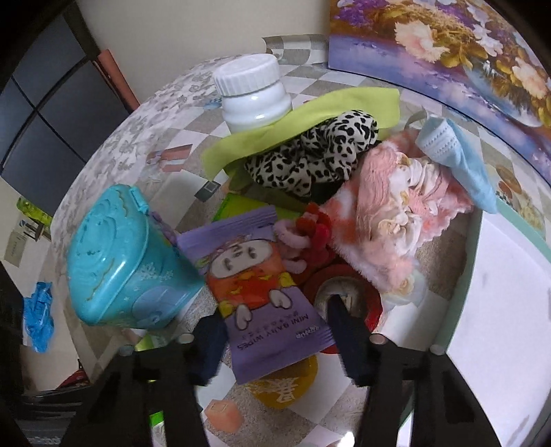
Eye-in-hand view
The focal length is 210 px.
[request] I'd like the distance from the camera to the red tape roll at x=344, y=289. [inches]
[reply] 5.3 inches
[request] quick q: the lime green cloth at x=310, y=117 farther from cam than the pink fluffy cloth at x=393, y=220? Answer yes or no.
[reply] Yes
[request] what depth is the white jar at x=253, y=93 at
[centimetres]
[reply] 12.2 centimetres
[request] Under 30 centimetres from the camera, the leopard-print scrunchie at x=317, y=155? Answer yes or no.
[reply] Yes
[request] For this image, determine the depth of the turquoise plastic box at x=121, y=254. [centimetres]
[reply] 8.4 centimetres
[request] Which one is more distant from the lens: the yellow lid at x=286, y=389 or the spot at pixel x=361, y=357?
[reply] The yellow lid at x=286, y=389
